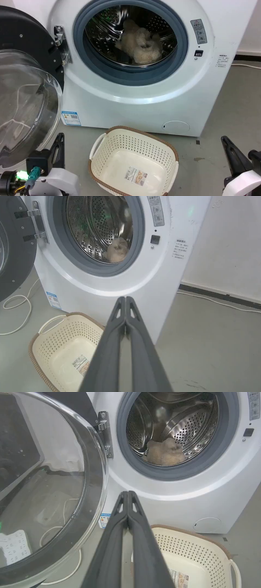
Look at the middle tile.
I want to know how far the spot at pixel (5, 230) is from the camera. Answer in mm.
370 mm
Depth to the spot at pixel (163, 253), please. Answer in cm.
37.3 cm
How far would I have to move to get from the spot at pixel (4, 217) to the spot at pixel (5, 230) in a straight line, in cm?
3.4 cm
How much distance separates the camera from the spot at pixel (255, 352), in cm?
66.6 cm
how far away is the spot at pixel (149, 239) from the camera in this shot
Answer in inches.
14.6 in
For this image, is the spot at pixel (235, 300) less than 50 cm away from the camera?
No
